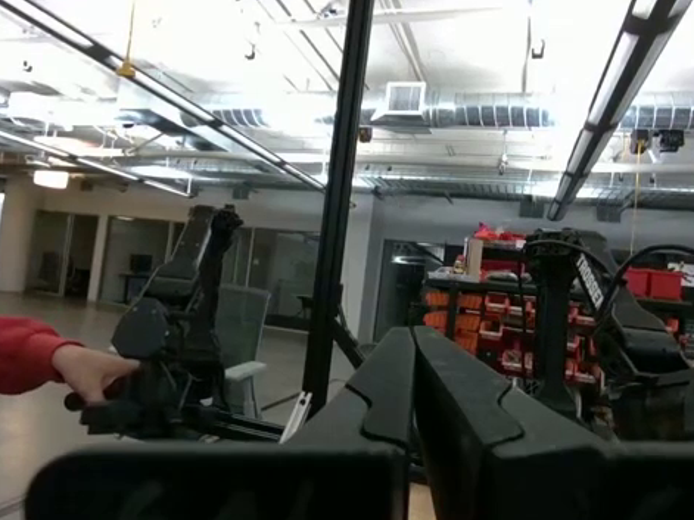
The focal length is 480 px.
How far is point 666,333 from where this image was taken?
0.508 metres

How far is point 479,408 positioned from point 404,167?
5399mm

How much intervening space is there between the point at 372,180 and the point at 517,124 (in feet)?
7.034

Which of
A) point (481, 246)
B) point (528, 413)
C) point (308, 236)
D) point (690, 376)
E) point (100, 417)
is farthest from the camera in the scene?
point (308, 236)

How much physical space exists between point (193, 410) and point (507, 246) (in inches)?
104.51

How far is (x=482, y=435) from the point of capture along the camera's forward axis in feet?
0.198

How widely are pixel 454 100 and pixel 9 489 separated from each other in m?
3.639

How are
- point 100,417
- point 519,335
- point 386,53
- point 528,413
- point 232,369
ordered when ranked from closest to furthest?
point 528,413, point 100,417, point 232,369, point 519,335, point 386,53

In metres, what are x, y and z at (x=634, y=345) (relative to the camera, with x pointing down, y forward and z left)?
(0.089, 0.484, -0.301)

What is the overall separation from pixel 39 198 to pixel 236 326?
4.936 m

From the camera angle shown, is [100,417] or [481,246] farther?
[481,246]

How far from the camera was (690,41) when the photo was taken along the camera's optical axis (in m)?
3.045

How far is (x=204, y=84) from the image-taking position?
4375 mm

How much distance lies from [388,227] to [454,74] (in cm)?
227.9

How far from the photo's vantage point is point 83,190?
19.290 feet

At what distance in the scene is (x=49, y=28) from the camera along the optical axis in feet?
8.547

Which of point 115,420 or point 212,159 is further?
point 212,159

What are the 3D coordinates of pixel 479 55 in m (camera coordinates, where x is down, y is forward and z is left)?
(-1.517, 3.485, -0.984)

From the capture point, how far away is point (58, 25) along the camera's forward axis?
2.632m

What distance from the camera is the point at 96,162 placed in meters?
5.688

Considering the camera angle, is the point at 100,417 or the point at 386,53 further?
the point at 386,53

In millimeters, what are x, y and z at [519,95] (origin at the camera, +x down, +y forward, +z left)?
(-1281, 3641, -1339)

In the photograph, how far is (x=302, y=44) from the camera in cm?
364.4
